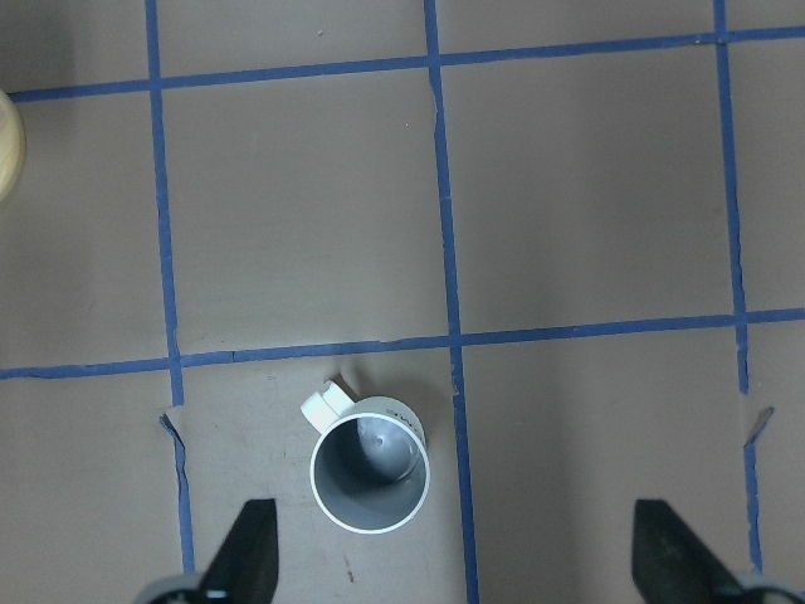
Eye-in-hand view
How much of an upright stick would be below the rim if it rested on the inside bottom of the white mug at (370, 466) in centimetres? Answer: 9.4 cm
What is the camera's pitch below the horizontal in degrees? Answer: 88 degrees
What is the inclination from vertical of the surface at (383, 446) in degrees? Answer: 89 degrees
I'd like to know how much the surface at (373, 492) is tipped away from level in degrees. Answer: 88 degrees
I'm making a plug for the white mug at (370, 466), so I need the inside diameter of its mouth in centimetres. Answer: 7.9 cm
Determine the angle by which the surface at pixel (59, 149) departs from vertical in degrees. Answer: 90 degrees
